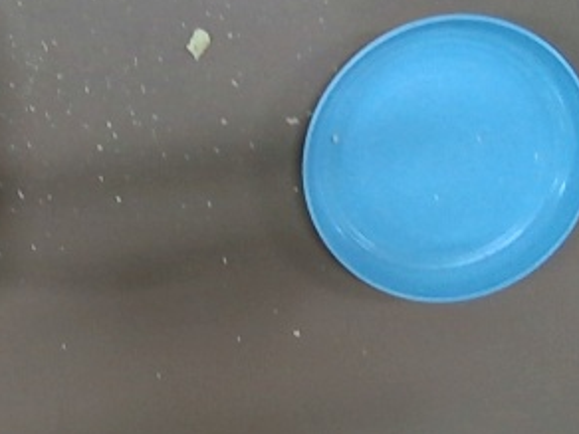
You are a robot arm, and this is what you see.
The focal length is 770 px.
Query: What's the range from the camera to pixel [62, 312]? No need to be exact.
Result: ~56 cm
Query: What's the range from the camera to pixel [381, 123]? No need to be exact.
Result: ~54 cm
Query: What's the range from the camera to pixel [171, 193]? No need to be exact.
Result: ~54 cm
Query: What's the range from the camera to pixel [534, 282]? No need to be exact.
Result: ~59 cm
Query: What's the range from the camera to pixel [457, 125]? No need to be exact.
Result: ~55 cm
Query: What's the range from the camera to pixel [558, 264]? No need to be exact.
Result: ~59 cm
